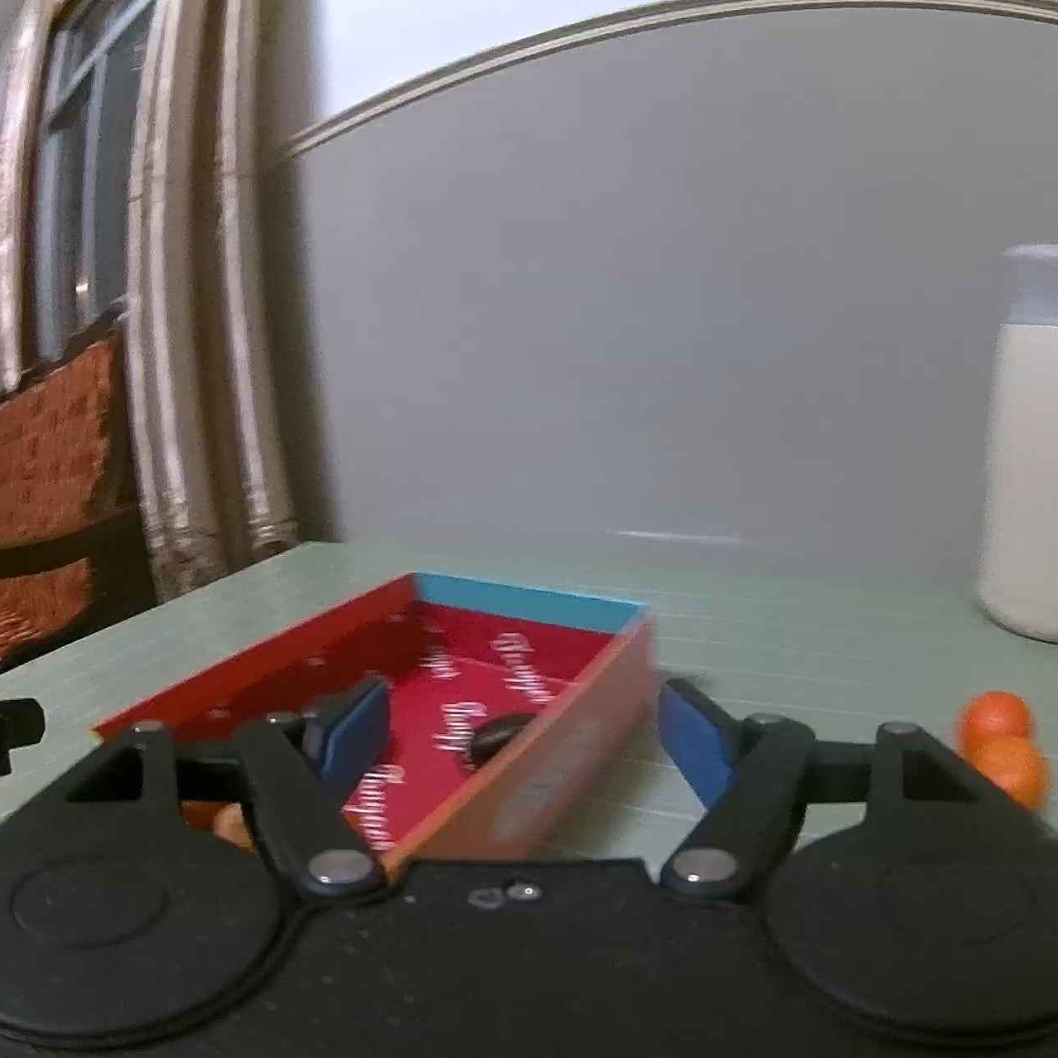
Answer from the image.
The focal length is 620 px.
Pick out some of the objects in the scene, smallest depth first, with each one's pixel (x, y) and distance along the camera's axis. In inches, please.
1. orange fruit: [1013, 763]; 7.2 in
2. orange fruit: [987, 715]; 8.6 in
3. black oval object: [489, 738]; 10.9 in
4. red box: [455, 654]; 16.3 in

